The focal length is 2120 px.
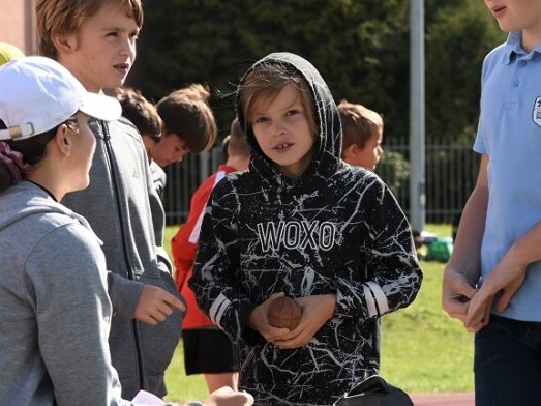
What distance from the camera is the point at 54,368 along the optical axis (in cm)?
460

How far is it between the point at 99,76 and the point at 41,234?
2066mm

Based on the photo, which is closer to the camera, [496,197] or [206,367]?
[496,197]

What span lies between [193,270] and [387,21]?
44.1 m

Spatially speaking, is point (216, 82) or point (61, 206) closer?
point (61, 206)

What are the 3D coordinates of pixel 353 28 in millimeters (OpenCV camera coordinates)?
(1896, -3995, 48614)

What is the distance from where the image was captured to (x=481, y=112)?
6166mm

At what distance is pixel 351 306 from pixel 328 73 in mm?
42134

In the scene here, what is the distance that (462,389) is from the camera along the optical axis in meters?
17.1

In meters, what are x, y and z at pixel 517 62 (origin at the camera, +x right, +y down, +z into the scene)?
(0.68, -0.39, 5.83)

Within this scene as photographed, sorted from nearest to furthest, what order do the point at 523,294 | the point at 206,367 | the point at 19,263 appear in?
the point at 19,263, the point at 523,294, the point at 206,367

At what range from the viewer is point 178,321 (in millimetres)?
6781

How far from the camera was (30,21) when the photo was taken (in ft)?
86.0

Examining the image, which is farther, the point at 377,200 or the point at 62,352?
the point at 377,200

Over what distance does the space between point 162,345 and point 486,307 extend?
52.6 inches

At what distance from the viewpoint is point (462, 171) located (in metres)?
45.5

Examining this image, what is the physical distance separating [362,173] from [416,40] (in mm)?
27396

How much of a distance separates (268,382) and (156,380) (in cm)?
42

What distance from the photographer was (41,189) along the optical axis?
484 centimetres

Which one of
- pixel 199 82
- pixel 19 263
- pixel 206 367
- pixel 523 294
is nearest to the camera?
pixel 19 263

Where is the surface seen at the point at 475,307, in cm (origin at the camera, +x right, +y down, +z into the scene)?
(55, 28, 571)

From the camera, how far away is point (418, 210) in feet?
112

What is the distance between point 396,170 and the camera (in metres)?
42.7
